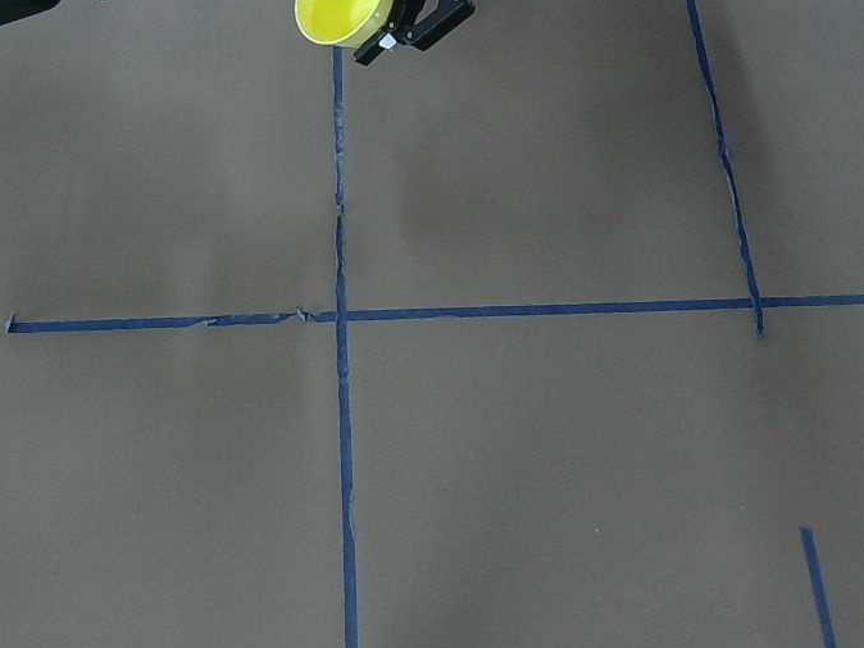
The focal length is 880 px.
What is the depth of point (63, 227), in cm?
85.7
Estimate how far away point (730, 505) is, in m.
0.779
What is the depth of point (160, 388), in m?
0.800
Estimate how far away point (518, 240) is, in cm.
87.6
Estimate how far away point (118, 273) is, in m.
0.843
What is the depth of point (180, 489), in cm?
76.4
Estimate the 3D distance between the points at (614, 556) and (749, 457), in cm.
15.6
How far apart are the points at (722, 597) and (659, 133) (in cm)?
44.7
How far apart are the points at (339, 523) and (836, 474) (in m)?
0.445
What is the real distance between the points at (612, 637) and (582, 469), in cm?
13.5
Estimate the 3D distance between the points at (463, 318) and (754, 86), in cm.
42.2
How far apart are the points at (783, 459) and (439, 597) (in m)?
0.332
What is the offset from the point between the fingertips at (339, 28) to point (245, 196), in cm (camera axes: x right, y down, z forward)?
-10.2, 14.1, 12.4
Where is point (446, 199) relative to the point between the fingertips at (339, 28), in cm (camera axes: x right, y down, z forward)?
9.9, 14.4, 13.7
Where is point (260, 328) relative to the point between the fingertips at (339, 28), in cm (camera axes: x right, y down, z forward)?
-7.8, 26.5, 7.2
